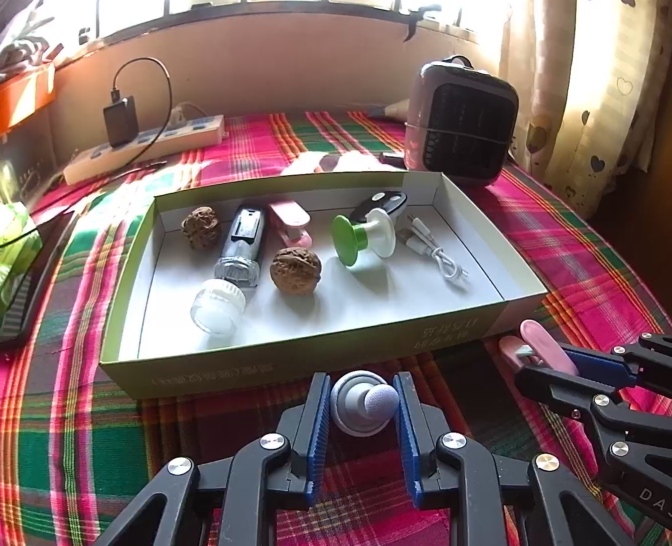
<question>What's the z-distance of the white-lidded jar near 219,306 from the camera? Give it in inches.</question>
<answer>5.8</answer>
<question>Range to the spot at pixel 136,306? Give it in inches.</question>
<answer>6.1</answer>
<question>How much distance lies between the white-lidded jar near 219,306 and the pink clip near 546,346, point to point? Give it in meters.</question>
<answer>0.163</answer>
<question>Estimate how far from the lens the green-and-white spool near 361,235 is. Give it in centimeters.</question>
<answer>19.2</answer>
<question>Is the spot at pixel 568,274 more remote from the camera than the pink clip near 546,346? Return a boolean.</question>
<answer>true</answer>
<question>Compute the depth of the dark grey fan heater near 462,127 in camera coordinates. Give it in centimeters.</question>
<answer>26.5</answer>
